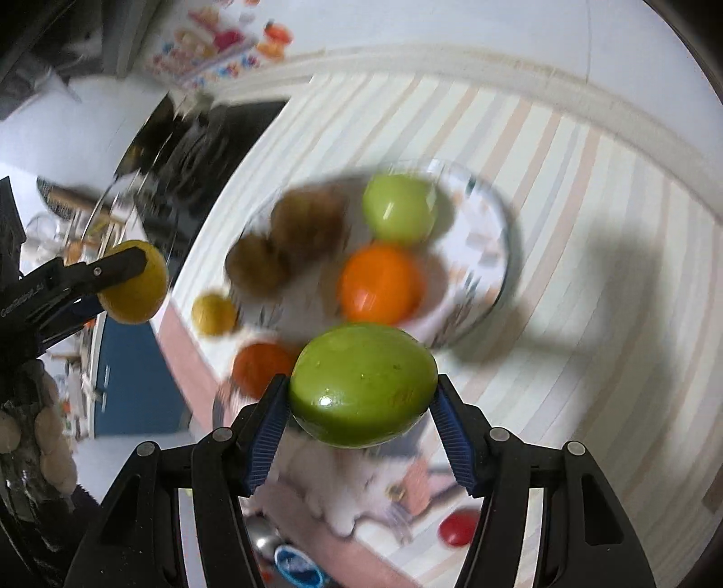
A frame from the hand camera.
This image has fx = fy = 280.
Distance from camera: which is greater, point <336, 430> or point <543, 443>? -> point <543, 443>
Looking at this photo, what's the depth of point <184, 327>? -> 15 inches
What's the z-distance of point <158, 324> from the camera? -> 17 inches
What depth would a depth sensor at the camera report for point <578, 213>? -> 7 inches
